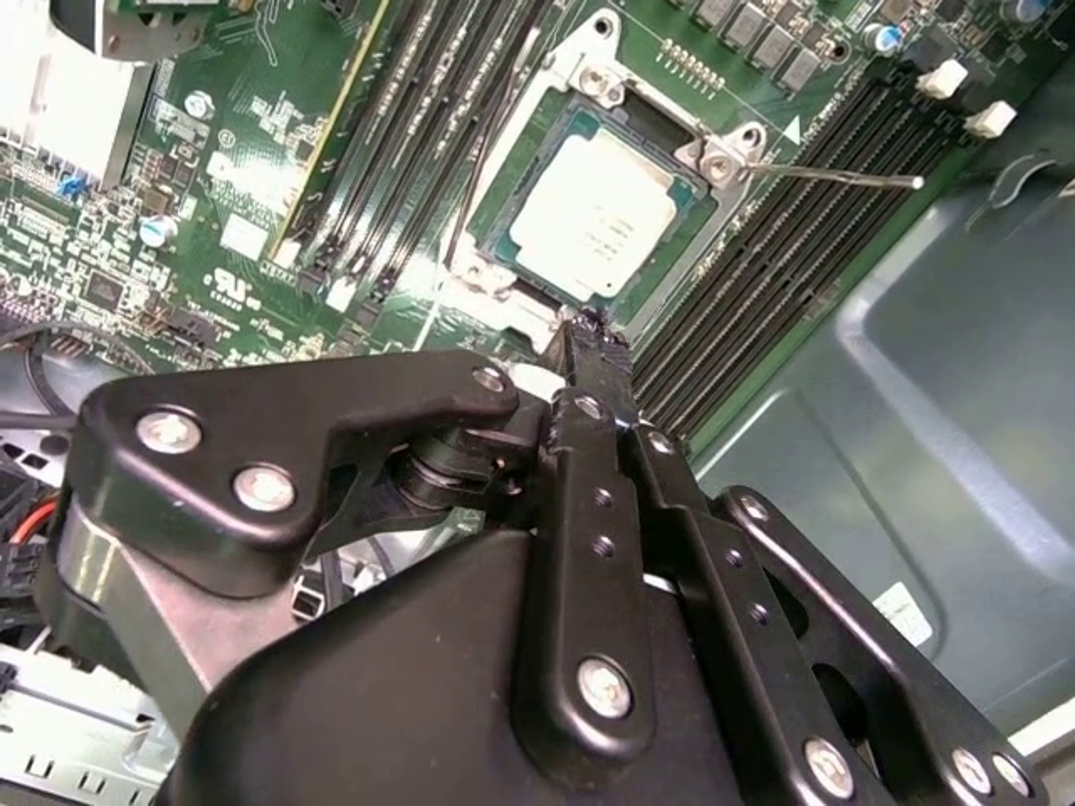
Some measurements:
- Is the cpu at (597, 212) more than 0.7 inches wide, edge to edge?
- yes
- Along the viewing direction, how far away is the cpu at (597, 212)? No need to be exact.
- 0.21 meters
